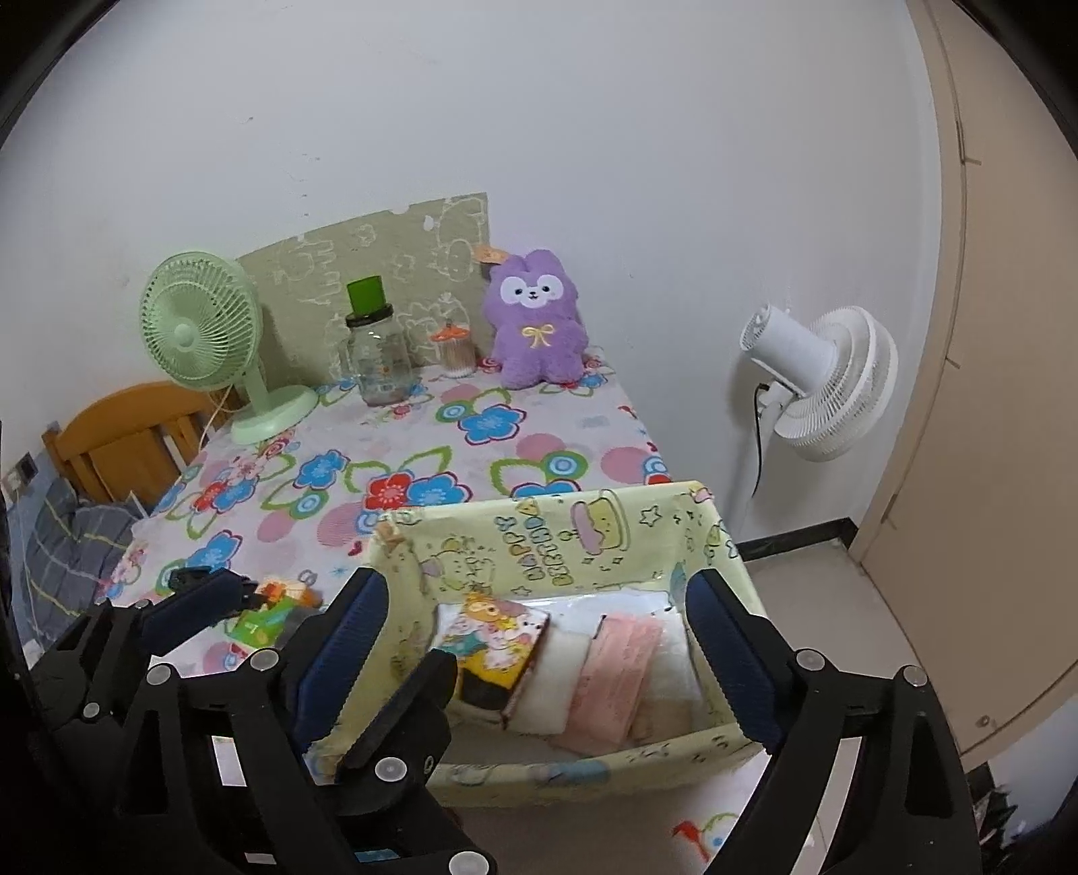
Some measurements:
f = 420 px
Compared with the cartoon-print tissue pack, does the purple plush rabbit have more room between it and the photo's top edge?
no

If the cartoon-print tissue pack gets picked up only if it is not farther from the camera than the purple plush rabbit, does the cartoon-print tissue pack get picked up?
yes

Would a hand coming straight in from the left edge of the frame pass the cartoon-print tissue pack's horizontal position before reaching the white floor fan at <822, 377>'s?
yes

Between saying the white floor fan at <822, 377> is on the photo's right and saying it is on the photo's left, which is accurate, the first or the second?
the first

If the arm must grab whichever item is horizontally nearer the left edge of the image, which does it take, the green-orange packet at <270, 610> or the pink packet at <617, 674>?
the green-orange packet

